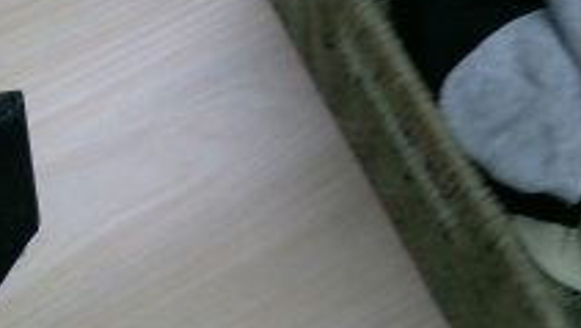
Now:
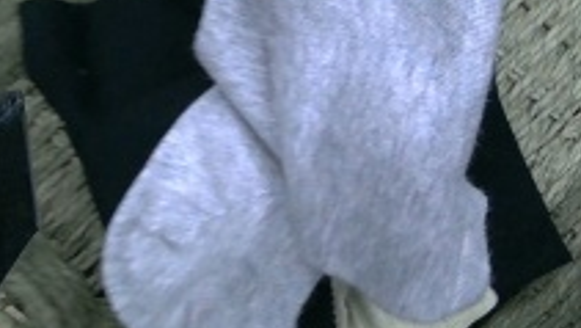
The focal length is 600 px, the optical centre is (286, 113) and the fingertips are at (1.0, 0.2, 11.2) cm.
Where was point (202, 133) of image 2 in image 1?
[523, 38]
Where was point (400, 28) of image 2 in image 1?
out of view
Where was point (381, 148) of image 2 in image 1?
out of view
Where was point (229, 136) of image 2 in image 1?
[549, 41]
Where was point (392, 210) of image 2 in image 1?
out of view
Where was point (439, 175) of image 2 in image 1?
out of view
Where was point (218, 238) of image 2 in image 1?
[532, 104]
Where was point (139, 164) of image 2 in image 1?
[466, 49]
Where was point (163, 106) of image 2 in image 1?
[493, 16]
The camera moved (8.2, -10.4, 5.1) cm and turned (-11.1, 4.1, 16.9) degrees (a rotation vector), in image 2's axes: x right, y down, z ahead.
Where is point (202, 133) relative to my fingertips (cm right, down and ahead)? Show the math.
Match in image 1: (523, 38)
Lens distortion: small
Without the rotation = (523, 38) rotated by (11.1, -4.1, -16.9) degrees = (437, -142)
Parallax in y = -142 - 133 = -275 px
Pixels from centre = -142 - 113 = -255 px
Depth = (focal length * move down - pixels from centre * move ahead) / parallax = (600 * (-10.4) - (-255) * 5.1) / (-275) = (-6240 - (-1300.5)) / (-275) = -4939.5 / (-275) = 18.0 cm
Right of the camera = (x - centre x) * depth / focal length = (202 - 286) * 18.0 / 600 = -2.5 cm
Down from the camera = (y - centre y) * depth / focal length = (133 - 113) * 18.0 / 600 = 0.6 cm
From the fingertips = (right, down, depth) - fingertips = (-2.5, 0.6, 18.0) - (1.0, 0.2, 11.2) = (-3.5, 0.4, 6.8) cm
Would closing now pinch that exact spot? no
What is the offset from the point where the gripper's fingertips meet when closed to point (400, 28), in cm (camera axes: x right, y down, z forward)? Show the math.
Match in image 1: out of view, so can't triangulate
Depth ~ 13.7 cm
Right of the camera = (x - centre x) * depth / focal length = (400 - 286) * 13.7 / 600 = 2.6 cm
Down from the camera = (y - centre y) * depth / focal length = (28 - 113) * 13.7 / 600 = -1.9 cm
From the fingertips = (right, down, depth) - fingertips = (2.6, -1.9, 13.7) - (1.0, 0.2, 11.2) = (1.6, -2.1, 2.5) cm
Would closing now pinch that exact spot? no
